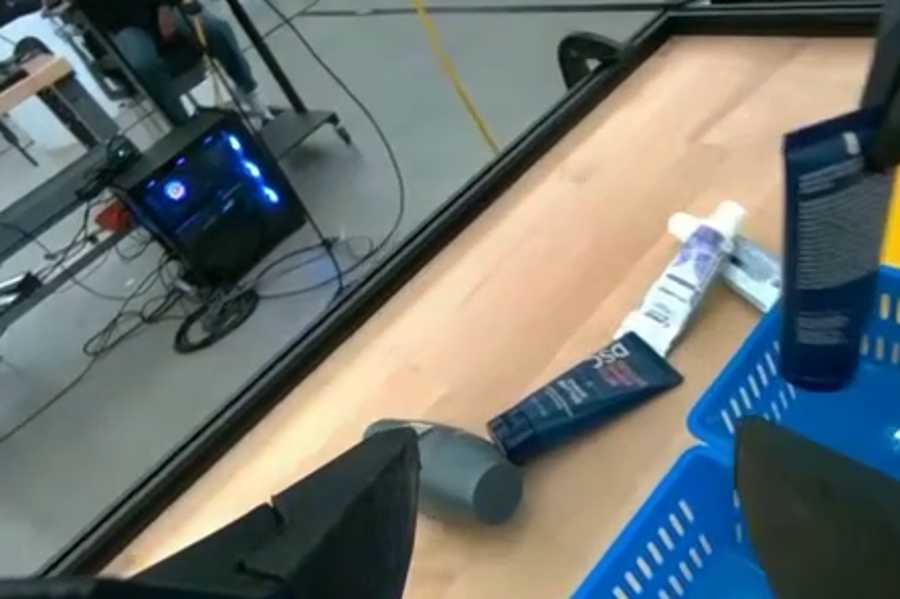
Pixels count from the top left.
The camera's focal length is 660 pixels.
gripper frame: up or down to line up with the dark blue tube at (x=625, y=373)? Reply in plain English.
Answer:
Move down.
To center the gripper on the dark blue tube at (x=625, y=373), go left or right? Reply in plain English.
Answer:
right
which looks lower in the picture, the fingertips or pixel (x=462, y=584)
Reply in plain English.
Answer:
Pixel (x=462, y=584) is lower in the picture.
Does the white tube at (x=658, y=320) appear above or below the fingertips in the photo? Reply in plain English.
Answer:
The white tube at (x=658, y=320) appears above the fingertips in the photo.
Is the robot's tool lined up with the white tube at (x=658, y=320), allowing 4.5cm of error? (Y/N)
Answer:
N.
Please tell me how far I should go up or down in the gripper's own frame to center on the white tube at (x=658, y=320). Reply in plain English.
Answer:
Move 6.8cm down.
